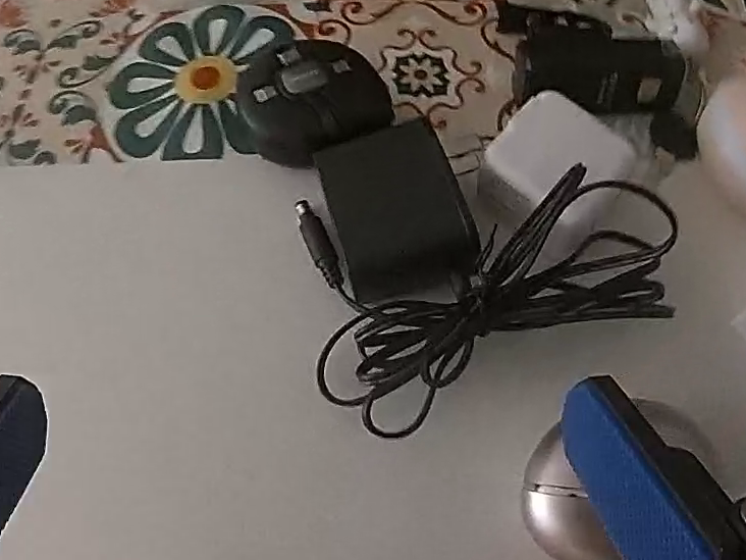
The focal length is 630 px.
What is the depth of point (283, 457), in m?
0.180
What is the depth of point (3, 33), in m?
0.305
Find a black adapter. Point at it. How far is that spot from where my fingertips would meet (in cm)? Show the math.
Where the fingertips would meet: pixel (303, 366), depth ≈ 13.1 cm
Black adapter: pixel (398, 211), depth ≈ 18.9 cm
Ahead = object depth - fingertip depth = 18.9 - 13.1 = 5.8 cm
Right of the fingertips ≈ 2.9 cm
Down from the fingertips ≈ -3.2 cm
Straight-line distance = sqrt(ahead^2 + right^2 + down^2) = sqrt(5.8^2 + 2.9^2 + (-3.2)^2) = 7.2 cm
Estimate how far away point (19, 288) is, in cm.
21.9
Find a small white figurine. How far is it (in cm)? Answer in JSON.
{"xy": [676, 13], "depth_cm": 23.5}
